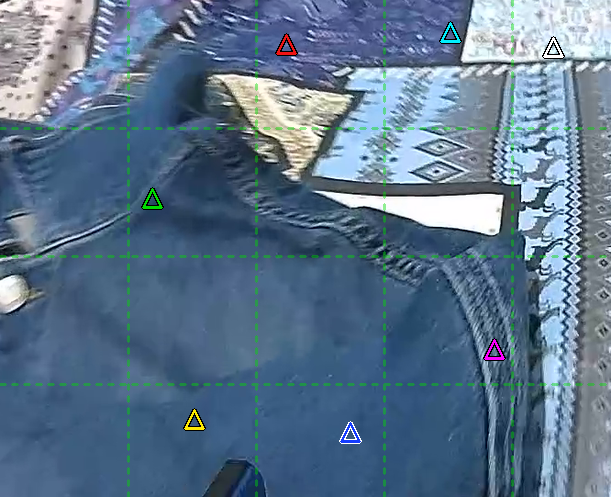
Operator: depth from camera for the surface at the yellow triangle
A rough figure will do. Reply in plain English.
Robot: Roughly 192 millimeters.
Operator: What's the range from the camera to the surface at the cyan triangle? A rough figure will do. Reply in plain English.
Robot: About 374 millimeters from the camera.
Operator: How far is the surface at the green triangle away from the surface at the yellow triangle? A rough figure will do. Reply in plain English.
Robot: Around 98 millimeters, point to point.
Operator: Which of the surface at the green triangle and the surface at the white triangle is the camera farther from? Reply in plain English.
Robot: Looks like the surface at the white triangle.
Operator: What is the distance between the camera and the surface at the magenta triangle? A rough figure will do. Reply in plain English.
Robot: It's roughly 156 millimeters from the lens.
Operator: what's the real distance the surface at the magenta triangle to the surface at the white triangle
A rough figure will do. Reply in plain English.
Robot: The distance is about 261 millimeters.
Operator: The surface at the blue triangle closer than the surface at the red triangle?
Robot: Yes.
